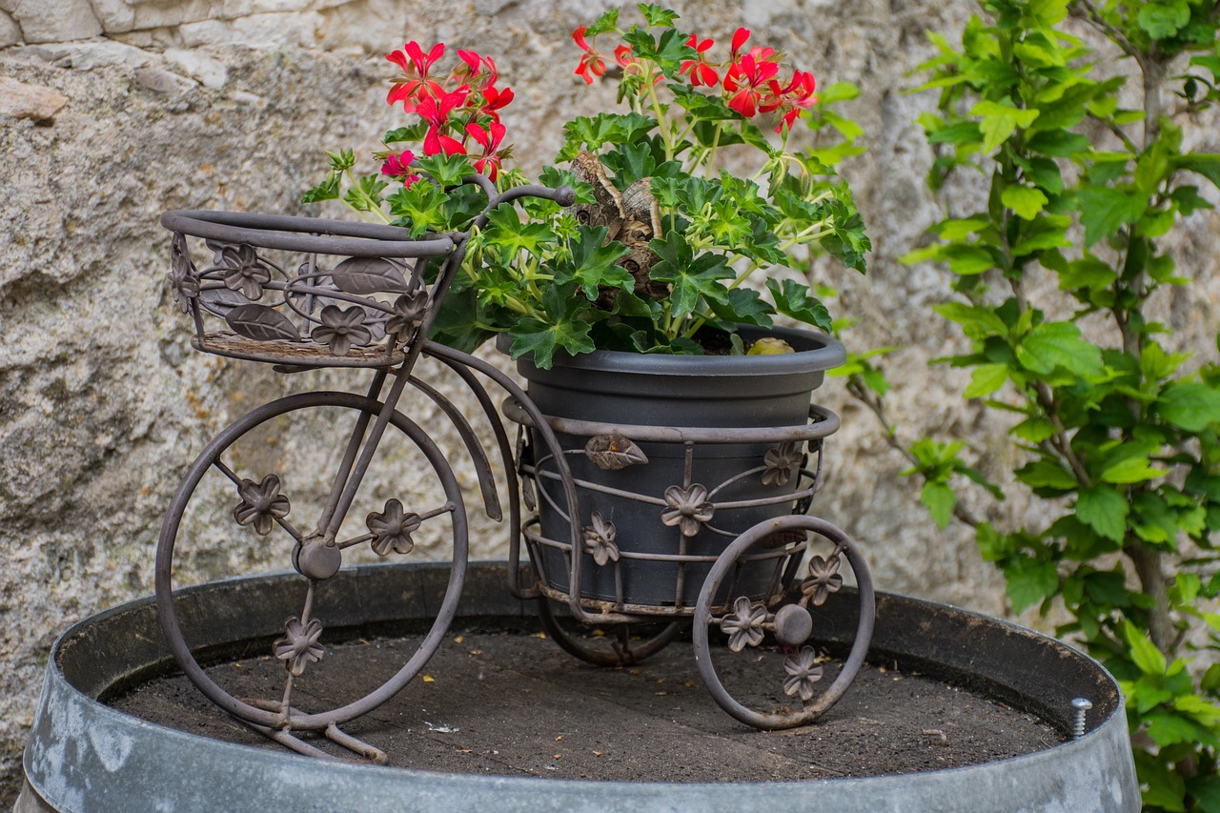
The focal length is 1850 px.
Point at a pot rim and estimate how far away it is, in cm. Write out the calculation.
Pixel: (705, 364)
Edges: (500, 352), (844, 355)
Span in the image = sqrt((844 - 500)^2 + (355 - 352)^2) = 344 px
Actual span: about 18.1 cm
Distance = focal length * actual span / span in the image = 1850 * 18.1 / 344 = 97.3 cm
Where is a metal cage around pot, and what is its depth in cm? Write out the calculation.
Pixel: (667, 513)
Edges: (523, 527), (816, 491)
Span in the image = sqrt((816 - 523)^2 + (527 - 491)^2) = 295 px
Actual span: about 15.9 cm
Distance = focal length * actual span / span in the image = 1850 * 15.9 / 295 = 99.7 cm
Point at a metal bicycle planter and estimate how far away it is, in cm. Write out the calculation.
Pixel: (331, 494)
Edges: (174, 298), (848, 679)
Span in the image = sqrt((848 - 174)^2 + (679 - 298)^2) = 774 px
Actual span: about 40.6 cm
Distance = focal length * actual span / span in the image = 1850 * 40.6 / 774 = 97.0 cm
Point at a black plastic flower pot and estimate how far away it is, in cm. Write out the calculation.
Pixel: (663, 485)
Edges: (535, 560), (842, 348)
Span in the image = sqrt((842 - 535)^2 + (560 - 348)^2) = 373 px
Actual span: about 20.1 cm
Distance = focal length * actual span / span in the image = 1850 * 20.1 / 373 = 99.7 cm
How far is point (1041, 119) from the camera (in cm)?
130.2
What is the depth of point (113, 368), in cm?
130.5
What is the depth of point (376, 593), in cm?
116.9
